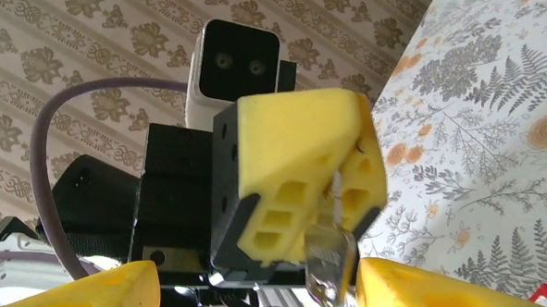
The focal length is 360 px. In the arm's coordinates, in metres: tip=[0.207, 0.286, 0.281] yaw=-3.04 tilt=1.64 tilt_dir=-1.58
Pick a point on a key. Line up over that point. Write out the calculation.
Key: pixel (328, 259)
Going straight down, the gripper lands: below the image
Gap right in the image ≈ 0.008 m
Gap up in the image ≈ 0.012 m
Image right, in the arm's axes = (cos(yaw), sin(yaw)) = (cos(-3.04), sin(-3.04)) = (-0.995, -0.101)
Image up, in the arm's axes = (-sin(yaw), cos(yaw)) = (0.101, -0.995)
Move = gap right * image right + gap up * image up = 0.008 * (-0.995, -0.101) + 0.012 * (0.101, -0.995) = (-0.007, -0.013) m
Target = tip + move = (0.207, 0.286) + (-0.007, -0.013) = (0.200, 0.273) m
Distance to move = sqrt((-0.007)^2 + (-0.013)^2) = 0.015 m
Already lined up (within 0.02 m)? 0.015 < 0.02, so yes
